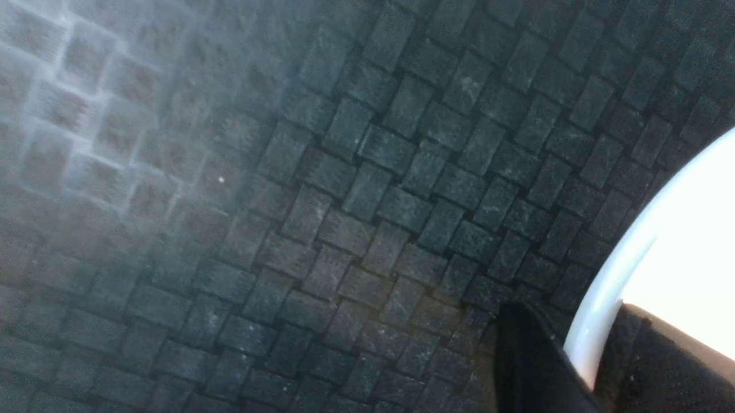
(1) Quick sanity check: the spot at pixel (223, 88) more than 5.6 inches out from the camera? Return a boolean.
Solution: False
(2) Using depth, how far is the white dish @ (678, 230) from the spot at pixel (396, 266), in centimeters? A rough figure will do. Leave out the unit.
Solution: 6
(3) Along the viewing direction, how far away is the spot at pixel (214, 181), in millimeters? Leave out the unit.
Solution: 110
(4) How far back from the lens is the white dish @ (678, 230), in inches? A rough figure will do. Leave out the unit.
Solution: 4
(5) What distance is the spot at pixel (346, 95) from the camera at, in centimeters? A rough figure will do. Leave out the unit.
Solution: 11
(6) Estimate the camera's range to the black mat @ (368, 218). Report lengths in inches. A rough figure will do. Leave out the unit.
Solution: 5
